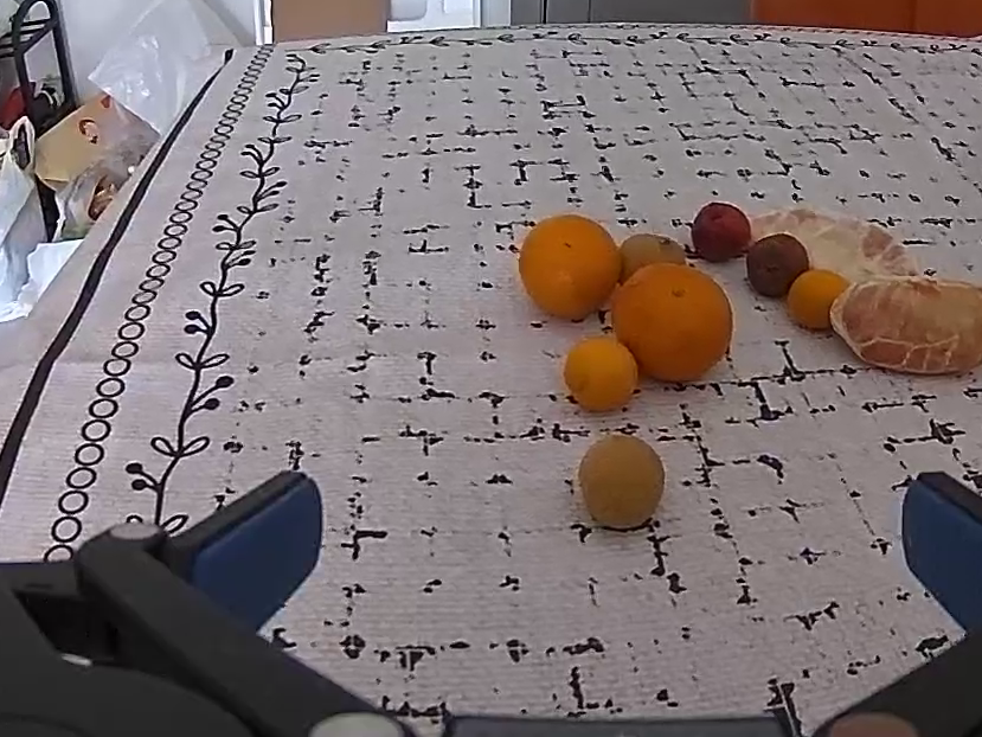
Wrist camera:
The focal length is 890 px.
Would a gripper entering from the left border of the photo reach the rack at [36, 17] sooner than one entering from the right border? Yes
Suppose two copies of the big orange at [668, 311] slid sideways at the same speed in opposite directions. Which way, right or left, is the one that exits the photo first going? Right
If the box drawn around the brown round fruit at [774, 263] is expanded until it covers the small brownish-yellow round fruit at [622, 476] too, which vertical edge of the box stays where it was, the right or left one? Right
